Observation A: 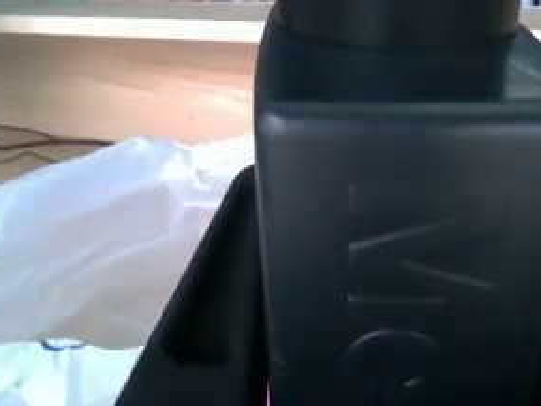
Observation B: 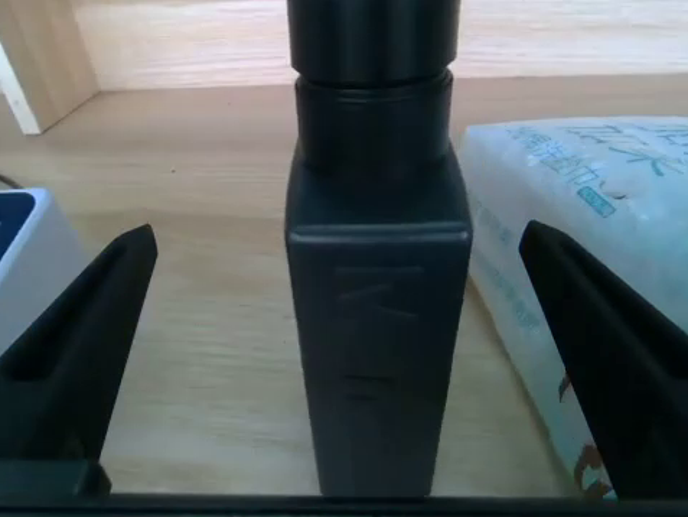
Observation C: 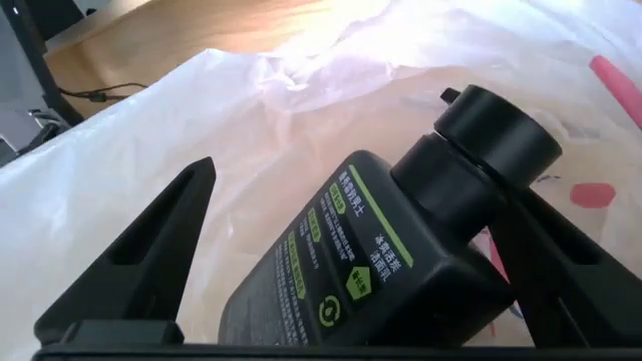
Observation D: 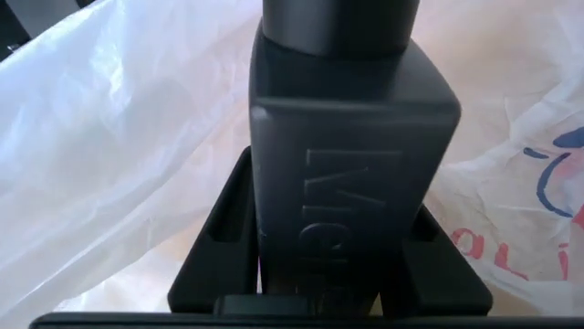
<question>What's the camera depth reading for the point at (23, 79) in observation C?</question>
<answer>Estimated at 347 millimetres.</answer>
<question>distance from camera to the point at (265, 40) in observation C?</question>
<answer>About 445 millimetres.</answer>
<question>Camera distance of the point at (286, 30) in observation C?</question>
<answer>Close to 418 millimetres.</answer>
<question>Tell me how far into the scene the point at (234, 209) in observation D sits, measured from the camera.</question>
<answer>About 88 millimetres from the camera.</answer>
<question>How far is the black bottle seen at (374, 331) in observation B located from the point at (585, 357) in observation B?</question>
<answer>Straight line: 44 millimetres.</answer>
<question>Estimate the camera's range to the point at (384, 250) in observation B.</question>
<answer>The depth is 78 millimetres.</answer>
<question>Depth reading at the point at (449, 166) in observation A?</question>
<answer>The point at (449, 166) in observation A sits about 61 millimetres away.</answer>
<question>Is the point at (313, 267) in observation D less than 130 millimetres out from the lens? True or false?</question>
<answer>True</answer>
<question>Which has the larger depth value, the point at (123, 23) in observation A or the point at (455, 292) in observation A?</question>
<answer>the point at (123, 23) in observation A</answer>
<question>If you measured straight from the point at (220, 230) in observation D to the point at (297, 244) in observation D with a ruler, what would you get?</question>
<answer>Somewhere around 23 millimetres.</answer>
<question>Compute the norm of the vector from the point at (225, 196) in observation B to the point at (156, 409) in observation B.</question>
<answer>Looks like 147 millimetres.</answer>
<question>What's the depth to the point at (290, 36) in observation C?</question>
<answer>Around 422 millimetres.</answer>
